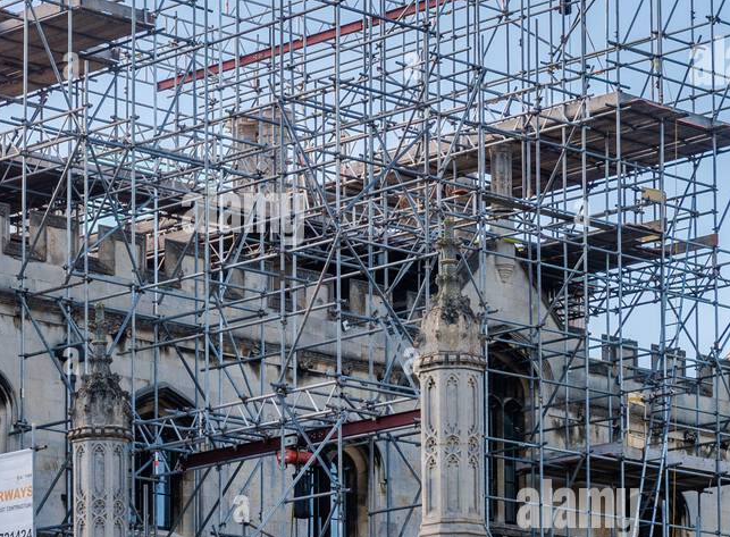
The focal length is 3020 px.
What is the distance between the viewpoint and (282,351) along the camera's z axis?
40.9m

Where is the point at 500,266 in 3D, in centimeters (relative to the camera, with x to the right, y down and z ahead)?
(204, -3, 4587)

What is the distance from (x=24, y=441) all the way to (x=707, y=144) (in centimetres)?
1225

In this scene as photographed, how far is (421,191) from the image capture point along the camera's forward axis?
46.1 metres

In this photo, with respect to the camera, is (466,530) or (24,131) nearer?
(466,530)

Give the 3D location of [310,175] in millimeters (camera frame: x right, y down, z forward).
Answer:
(-763, -1303, 42316)

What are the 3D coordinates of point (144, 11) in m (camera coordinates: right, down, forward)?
(-3.31, -3.86, 45.37)

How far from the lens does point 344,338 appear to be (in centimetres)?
4083

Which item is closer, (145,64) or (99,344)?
(99,344)

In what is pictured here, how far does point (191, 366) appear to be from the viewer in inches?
1705

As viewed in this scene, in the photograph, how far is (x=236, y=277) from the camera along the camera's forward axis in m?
44.5

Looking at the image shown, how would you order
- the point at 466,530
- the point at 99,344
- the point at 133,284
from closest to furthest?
1. the point at 466,530
2. the point at 99,344
3. the point at 133,284

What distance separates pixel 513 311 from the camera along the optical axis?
151 feet

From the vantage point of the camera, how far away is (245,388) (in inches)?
1685

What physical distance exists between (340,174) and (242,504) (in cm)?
536

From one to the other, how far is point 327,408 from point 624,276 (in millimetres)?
7415

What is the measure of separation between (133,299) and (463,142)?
9.16m

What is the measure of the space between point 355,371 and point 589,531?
469 cm

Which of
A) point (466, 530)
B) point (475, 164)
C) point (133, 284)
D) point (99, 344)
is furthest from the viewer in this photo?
point (475, 164)

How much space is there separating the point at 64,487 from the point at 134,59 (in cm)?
661

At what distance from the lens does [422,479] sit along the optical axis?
1140 inches

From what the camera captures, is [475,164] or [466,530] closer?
[466,530]

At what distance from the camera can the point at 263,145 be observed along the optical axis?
43.0 metres
